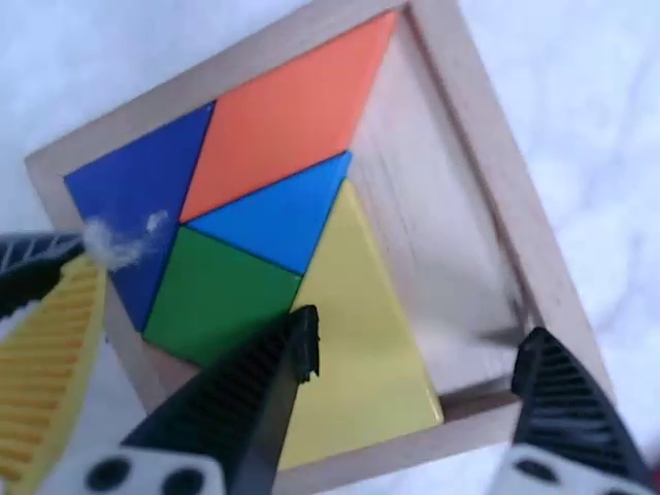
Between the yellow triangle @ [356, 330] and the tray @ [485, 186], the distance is 57mm.
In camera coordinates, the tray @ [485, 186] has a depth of 131mm.
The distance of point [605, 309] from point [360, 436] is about 83mm.
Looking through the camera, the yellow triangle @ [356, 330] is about 141mm away.
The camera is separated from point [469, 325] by 143mm.
